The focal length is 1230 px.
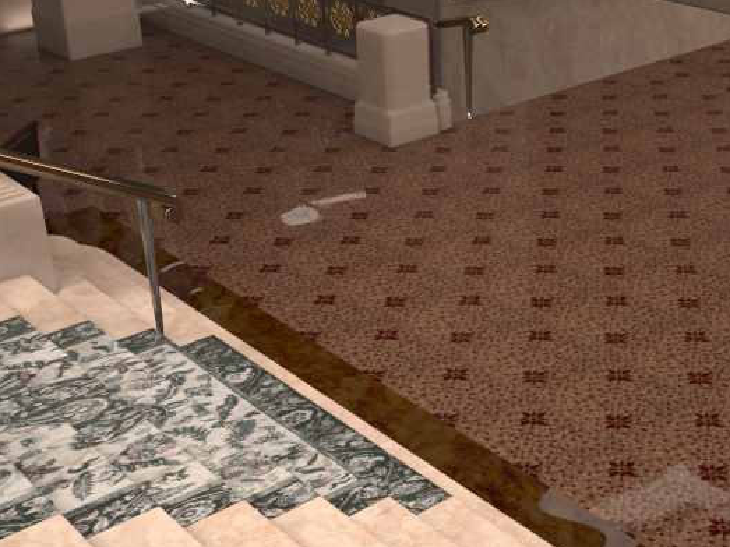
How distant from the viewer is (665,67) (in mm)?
10250

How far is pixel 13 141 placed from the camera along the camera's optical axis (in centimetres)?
782

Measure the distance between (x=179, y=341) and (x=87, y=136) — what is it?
146 inches

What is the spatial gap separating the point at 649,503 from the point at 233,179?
434 cm

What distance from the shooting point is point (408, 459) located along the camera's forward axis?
5.26m

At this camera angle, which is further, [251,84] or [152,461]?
[251,84]

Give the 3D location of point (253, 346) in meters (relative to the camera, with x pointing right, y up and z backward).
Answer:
(-0.56, -0.37, -6.27)

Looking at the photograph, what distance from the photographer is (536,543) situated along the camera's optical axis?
4691mm

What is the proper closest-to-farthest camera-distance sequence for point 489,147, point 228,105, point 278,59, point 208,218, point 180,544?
point 180,544
point 208,218
point 489,147
point 228,105
point 278,59

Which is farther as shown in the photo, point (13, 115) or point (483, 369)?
point (13, 115)

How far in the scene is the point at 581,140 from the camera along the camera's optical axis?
8.76 meters

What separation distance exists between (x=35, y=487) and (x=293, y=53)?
275 inches

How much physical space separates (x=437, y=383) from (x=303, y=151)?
11.1 feet

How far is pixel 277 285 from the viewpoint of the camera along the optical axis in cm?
689

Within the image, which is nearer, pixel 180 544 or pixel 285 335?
pixel 180 544

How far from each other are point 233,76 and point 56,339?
17.8 ft

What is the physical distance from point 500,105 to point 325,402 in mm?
9643

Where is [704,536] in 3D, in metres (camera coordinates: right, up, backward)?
(1.32, -1.02, -4.66)

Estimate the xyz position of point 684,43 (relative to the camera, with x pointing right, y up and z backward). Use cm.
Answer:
(321, 230, -1226)

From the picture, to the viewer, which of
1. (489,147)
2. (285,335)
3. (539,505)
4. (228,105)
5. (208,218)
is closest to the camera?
(539,505)

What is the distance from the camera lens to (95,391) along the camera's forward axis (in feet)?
15.8

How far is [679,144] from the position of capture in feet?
28.2

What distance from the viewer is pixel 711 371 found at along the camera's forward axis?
18.9 feet
